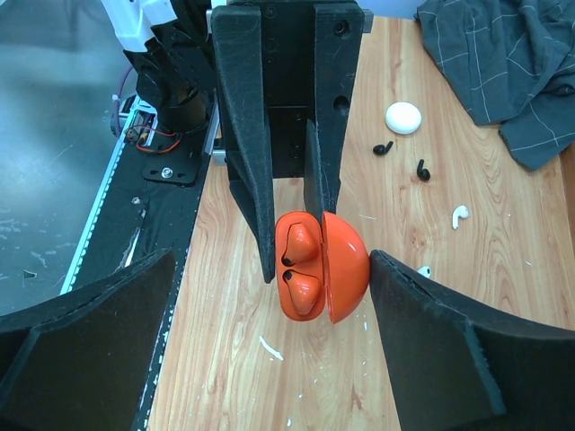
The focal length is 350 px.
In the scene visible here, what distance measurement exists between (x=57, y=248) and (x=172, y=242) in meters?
0.134

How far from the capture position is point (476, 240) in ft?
1.412

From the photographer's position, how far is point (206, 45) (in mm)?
271

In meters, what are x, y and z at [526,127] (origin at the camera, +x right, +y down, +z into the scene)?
(0.346, -0.123, 0.495)

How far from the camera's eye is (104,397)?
0.306 ft

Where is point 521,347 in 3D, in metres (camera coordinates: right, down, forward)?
(0.037, 0.021, 0.054)

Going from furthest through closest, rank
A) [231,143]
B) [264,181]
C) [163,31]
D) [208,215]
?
1. [208,215]
2. [163,31]
3. [231,143]
4. [264,181]

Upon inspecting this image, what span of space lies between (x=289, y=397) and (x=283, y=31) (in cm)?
33.0

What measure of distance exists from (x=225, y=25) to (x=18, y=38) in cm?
59.2

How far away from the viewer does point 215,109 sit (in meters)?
0.502

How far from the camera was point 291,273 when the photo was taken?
0.152 metres

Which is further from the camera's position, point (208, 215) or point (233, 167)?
point (208, 215)

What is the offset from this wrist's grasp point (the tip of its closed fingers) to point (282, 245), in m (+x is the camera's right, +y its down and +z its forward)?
(0.005, -0.005, 0.003)

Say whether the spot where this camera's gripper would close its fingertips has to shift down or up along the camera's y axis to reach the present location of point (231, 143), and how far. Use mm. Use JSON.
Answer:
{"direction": "up", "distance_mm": 58}

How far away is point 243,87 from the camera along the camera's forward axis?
6.16 inches

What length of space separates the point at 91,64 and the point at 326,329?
20.17 inches

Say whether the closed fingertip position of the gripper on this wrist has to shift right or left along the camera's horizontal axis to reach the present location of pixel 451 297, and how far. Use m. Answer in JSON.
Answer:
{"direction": "right", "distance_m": 0.051}

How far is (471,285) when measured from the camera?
16.00 inches

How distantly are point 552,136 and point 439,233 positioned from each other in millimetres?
236

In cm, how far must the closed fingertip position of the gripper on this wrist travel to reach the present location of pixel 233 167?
7.7

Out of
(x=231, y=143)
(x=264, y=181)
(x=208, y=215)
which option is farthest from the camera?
(x=208, y=215)

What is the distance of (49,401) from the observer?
0.072 m

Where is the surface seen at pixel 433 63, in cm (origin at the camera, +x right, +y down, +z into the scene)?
(23.9, -24.1, 55.7)

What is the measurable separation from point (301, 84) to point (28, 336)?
0.154 meters

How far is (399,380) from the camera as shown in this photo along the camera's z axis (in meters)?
0.111

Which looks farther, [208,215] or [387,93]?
[387,93]

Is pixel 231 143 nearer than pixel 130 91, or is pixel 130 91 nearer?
pixel 231 143
